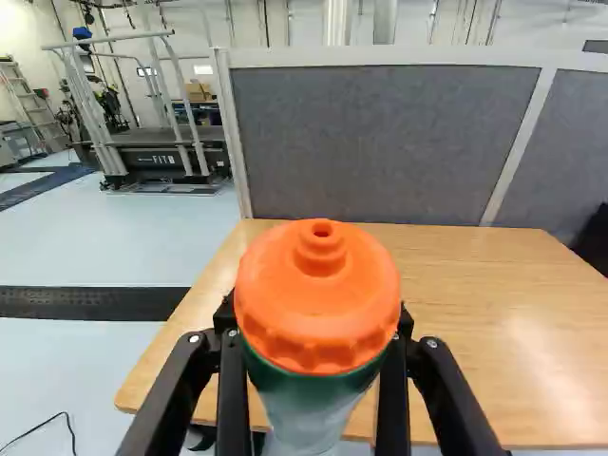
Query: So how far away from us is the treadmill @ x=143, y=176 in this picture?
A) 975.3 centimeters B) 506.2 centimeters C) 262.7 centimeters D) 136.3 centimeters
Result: C) 262.7 centimeters
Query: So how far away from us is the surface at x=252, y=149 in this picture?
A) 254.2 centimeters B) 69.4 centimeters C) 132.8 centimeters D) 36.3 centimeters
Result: B) 69.4 centimeters
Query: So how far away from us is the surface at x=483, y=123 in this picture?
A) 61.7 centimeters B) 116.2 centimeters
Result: A) 61.7 centimeters
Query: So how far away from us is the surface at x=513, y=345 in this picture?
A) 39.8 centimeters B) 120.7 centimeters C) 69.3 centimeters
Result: A) 39.8 centimeters
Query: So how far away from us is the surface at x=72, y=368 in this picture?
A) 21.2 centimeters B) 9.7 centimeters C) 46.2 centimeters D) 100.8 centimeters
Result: D) 100.8 centimeters
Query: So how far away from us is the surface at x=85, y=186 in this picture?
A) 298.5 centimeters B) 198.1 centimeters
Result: A) 298.5 centimeters
